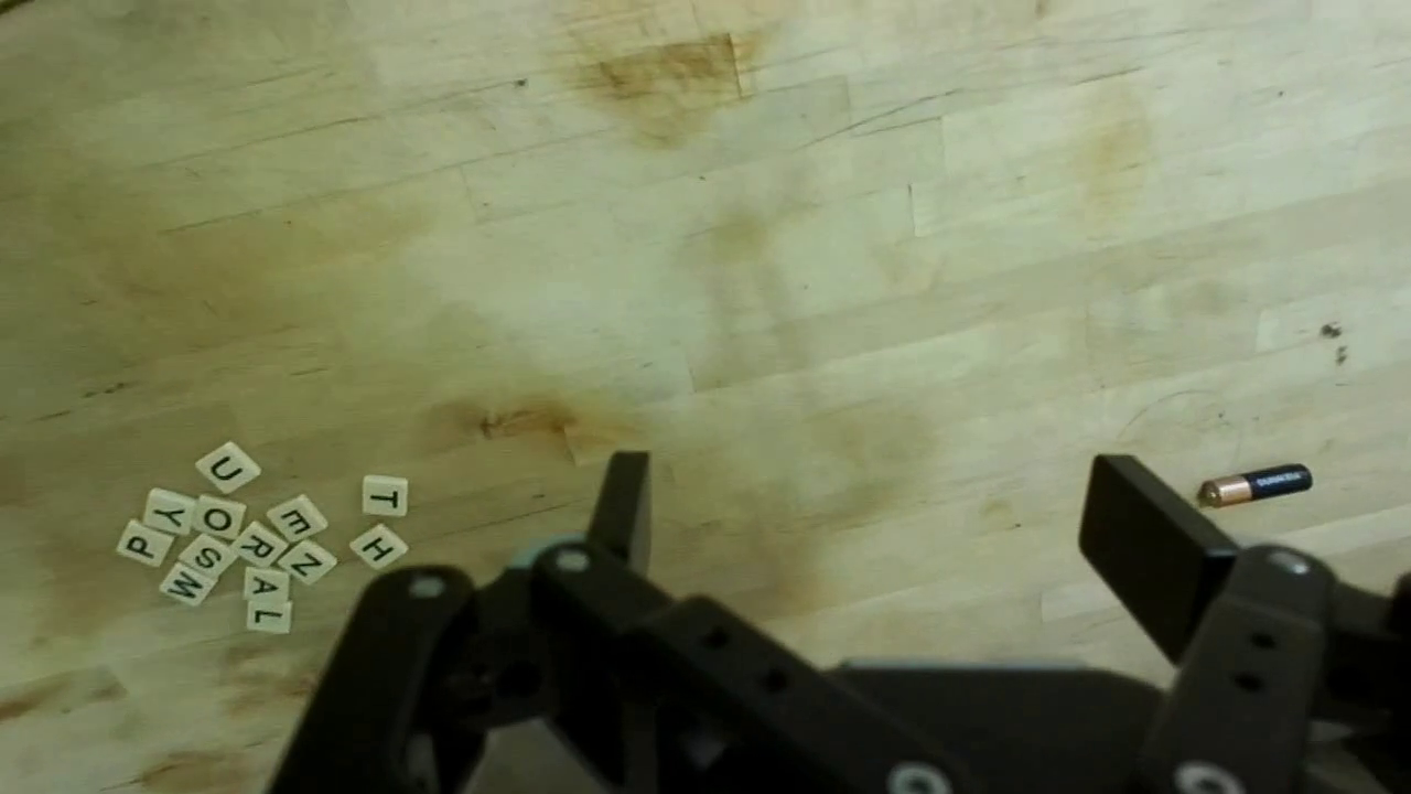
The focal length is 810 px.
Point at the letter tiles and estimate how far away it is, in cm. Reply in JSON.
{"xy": [219, 515], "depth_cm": 35.5}
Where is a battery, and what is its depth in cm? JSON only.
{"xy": [1257, 485], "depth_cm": 40.6}
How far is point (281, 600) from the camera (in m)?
0.38
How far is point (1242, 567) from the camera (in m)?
0.12
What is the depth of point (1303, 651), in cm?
8.9
